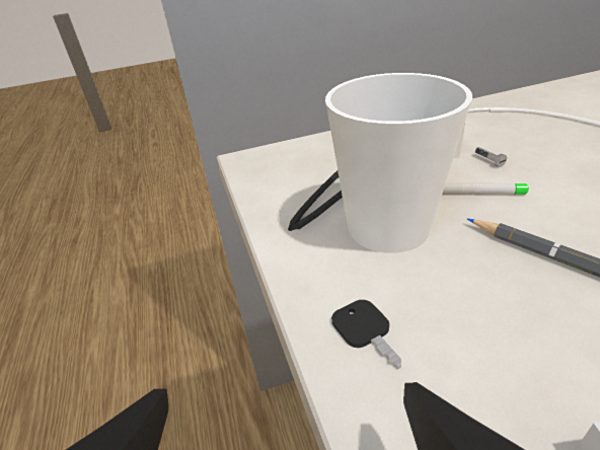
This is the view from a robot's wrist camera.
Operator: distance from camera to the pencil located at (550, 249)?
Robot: around 26 cm
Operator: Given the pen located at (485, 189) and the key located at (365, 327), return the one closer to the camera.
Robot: the key
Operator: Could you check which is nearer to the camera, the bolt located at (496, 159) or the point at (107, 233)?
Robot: the bolt located at (496, 159)
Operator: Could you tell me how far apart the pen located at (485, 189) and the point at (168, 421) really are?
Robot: around 104 cm
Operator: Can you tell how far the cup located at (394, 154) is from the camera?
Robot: around 22 cm
